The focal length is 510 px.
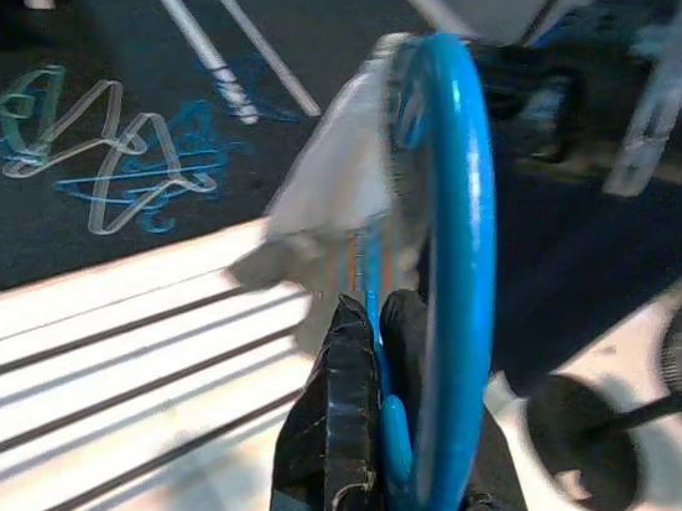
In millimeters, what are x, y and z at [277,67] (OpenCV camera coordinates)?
(-182, -541, 1470)

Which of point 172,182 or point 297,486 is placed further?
point 172,182

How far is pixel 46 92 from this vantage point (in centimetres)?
109.6

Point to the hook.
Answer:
(451, 259)

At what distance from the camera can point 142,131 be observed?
112.9cm

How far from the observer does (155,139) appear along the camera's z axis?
1129mm

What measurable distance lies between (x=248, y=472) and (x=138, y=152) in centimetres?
70.4

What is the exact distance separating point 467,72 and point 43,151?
1139 millimetres

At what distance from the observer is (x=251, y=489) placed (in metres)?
0.77

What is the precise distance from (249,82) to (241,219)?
49.2 centimetres

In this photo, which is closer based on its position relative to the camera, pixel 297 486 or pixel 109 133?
pixel 297 486

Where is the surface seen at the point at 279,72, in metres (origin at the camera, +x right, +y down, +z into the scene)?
(-0.177, -0.523, 1.460)

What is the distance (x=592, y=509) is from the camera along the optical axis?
3.153 ft

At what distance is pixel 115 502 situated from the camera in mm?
697

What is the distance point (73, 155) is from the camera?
1025 millimetres

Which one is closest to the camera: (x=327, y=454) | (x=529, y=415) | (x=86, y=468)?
(x=327, y=454)

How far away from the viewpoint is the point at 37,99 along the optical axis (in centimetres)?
107.6

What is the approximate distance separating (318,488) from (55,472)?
2.621ft
